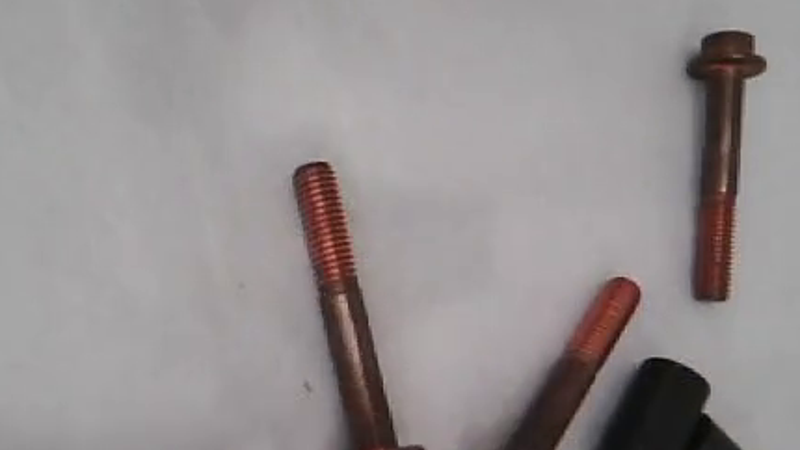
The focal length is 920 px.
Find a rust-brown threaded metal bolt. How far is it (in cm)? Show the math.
Pixel: (728, 60)
Endpoints: (727, 32), (727, 298)
Apparent size = 298 - 32 = 266 px
Real size ≈ 6.8 cm
Distance from the camera = focal length × real size / apparent size = 920 × 6.8 / 266 = 23.5 cm
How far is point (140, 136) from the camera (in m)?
0.182
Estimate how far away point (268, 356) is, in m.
0.188
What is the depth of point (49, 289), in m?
0.172
